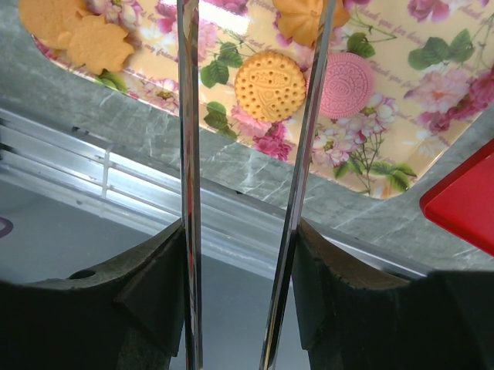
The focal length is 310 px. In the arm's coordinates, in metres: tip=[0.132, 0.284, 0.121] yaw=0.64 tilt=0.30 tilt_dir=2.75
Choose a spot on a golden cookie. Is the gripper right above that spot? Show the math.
Golden cookie: at (270, 81)
Spot straight below the gripper: (269, 128)
Offset right in the picture ~ 0.001 m
Offset up in the picture ~ 0.040 m
Picture right, in the arm's axes = (cos(yaw), sin(yaw)) = (cos(0.64), sin(0.64)) = (0.802, 0.597)
Picture up, in the arm's axes = (-sin(yaw), cos(yaw)) = (-0.597, 0.802)
Move = offset right * picture right + offset up * picture up = 0.001 * (0.802, 0.597) + 0.040 * (-0.597, 0.802) = (-0.023, 0.033) m
Target = tip + move = (0.132, 0.284) + (-0.023, 0.033) = (0.109, 0.317) m
Distance to move = sqrt((-0.023)**2 + 0.033**2) = 0.040 m
Lined up (within 0.02 m)? 0.040 >= 0.02, so no
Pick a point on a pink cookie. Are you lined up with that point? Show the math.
Pink cookie: at (349, 79)
Spot straight below the gripper: (269, 128)
Offset right in the picture ~ 0.052 m
Offset up in the picture ~ 0.043 m
Picture right, in the arm's axes = (cos(yaw), sin(yaw)) = (cos(0.64), sin(0.64)) = (0.802, 0.597)
Picture up, in the arm's axes = (-sin(yaw), cos(yaw)) = (-0.597, 0.802)
Move = offset right * picture right + offset up * picture up = 0.052 * (0.802, 0.597) + 0.043 * (-0.597, 0.802) = (0.016, 0.066) m
Target = tip + move = (0.132, 0.284) + (0.016, 0.066) = (0.148, 0.350) m
Distance to move = sqrt(0.016**2 + 0.066**2) = 0.068 m
Lined up (within 0.02 m)? 0.068 >= 0.02, so no
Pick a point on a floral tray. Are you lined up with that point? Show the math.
Floral tray: at (428, 49)
Spot straight below the gripper: (269, 128)
Offset right in the picture ~ 0.097 m
Offset up in the picture ~ 0.061 m
Picture right, in the arm's axes = (cos(yaw), sin(yaw)) = (cos(0.64), sin(0.64)) = (0.802, 0.597)
Picture up, in the arm's axes = (-sin(yaw), cos(yaw)) = (-0.597, 0.802)
Move = offset right * picture right + offset up * picture up = 0.097 * (0.802, 0.597) + 0.061 * (-0.597, 0.802) = (0.041, 0.107) m
Target = tip + move = (0.132, 0.284) + (0.041, 0.107) = (0.173, 0.391) m
Distance to move = sqrt(0.041**2 + 0.107**2) = 0.115 m
Lined up (within 0.02 m)? 0.115 >= 0.02, so no
